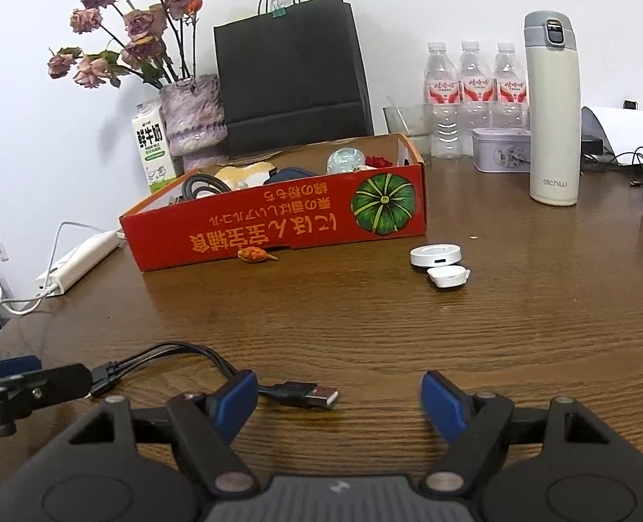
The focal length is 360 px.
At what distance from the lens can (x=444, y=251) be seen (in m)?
0.261

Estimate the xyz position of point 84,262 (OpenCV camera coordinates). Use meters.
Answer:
(-0.339, -0.005, 0.432)

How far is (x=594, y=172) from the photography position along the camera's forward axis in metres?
0.452

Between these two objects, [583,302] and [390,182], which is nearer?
[583,302]

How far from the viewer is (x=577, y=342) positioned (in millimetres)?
171

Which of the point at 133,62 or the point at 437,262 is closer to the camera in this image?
the point at 437,262

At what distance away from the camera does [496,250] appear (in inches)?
11.15

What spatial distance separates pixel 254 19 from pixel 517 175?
0.513 metres

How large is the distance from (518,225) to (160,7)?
0.636m

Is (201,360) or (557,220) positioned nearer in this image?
(201,360)

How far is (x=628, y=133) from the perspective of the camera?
439 mm

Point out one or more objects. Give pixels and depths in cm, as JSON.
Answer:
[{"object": "orange wrapped candy", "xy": [255, 255], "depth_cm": 33.7}, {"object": "cream flask", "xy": [553, 107], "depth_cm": 30.5}]

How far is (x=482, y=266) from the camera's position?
264mm

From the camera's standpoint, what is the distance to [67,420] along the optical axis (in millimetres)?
185

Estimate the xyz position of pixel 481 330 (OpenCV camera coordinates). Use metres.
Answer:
(0.098, 0.041, 0.201)

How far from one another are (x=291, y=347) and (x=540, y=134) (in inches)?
13.68

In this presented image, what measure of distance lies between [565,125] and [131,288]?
507mm

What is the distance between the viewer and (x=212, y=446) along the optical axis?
0.067 meters
